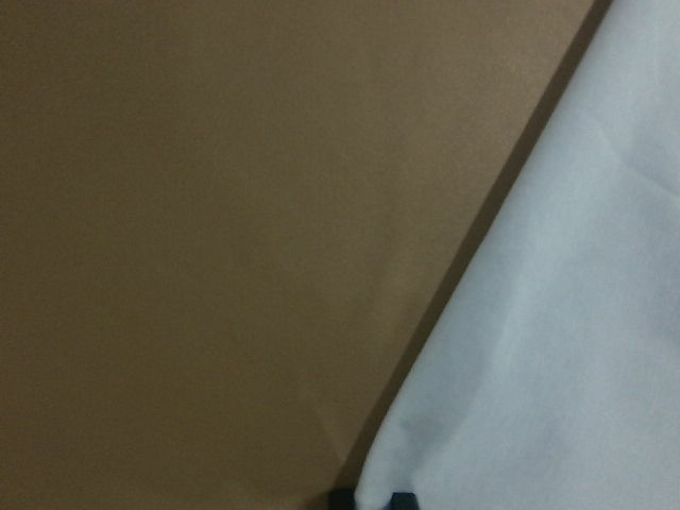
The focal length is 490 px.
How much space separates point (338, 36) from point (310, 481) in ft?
0.438

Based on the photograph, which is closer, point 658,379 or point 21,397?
point 21,397

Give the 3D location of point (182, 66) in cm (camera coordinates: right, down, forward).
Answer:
(-4.4, -5.3, 13.7)

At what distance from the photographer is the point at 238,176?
0.463 ft

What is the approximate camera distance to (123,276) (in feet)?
0.444

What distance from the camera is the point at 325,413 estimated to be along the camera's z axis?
0.150 meters

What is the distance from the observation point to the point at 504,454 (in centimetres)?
16.1

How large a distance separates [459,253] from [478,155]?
32 millimetres

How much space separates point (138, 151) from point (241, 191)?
2.9 cm

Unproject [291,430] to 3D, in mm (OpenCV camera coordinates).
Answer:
(-15, 52, 147)

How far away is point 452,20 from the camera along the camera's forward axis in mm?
154

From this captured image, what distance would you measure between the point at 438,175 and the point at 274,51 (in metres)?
0.061

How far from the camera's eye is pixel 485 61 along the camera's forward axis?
0.514 feet

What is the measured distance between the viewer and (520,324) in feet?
0.531

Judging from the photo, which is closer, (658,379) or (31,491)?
(31,491)

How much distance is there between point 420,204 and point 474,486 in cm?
9.2

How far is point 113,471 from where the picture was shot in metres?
0.137

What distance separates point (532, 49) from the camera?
6.31 inches

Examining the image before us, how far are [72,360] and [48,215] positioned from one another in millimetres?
39

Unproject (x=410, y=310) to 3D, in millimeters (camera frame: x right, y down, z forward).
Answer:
(22, 17, 155)
